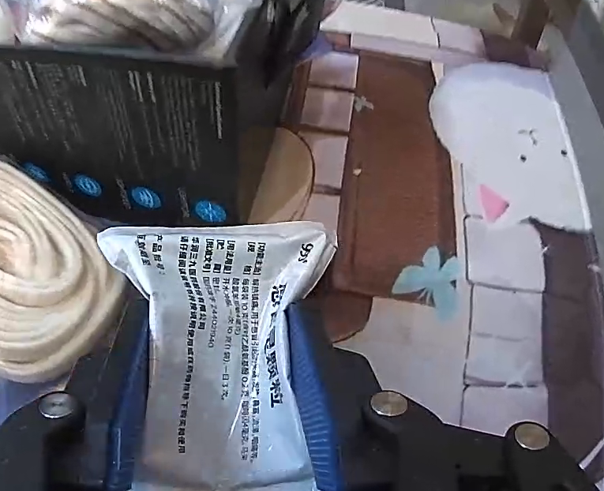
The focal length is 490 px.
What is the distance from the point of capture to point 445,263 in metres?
0.168

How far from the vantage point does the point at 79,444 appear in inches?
2.80

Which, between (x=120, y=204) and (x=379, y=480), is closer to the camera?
(x=379, y=480)

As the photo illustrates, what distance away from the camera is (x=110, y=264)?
0.135 meters

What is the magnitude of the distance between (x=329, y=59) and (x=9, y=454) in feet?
0.709

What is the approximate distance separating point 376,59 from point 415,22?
0.174 ft

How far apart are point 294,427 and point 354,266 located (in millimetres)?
68

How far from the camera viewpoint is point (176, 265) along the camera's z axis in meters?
0.121

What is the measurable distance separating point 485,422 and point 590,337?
5.6 centimetres

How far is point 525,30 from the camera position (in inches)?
10.80

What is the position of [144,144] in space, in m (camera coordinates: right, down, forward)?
(-0.043, -0.028, 0.127)

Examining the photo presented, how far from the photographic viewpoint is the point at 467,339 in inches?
6.00

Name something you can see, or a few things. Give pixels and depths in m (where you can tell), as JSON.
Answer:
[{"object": "white medicine pouch", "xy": [226, 350], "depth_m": 0.115}, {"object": "bagged rope coil", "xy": [110, 3]}, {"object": "open black box", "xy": [71, 114], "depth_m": 0.121}]

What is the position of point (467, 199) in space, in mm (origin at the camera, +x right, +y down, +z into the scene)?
(66, -17, 185)

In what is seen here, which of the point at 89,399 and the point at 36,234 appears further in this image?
the point at 36,234

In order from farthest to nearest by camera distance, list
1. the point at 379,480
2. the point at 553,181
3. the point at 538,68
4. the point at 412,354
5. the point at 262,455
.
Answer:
the point at 538,68, the point at 553,181, the point at 412,354, the point at 262,455, the point at 379,480

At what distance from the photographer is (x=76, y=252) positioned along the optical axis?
0.132 meters

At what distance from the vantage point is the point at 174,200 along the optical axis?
14.5cm
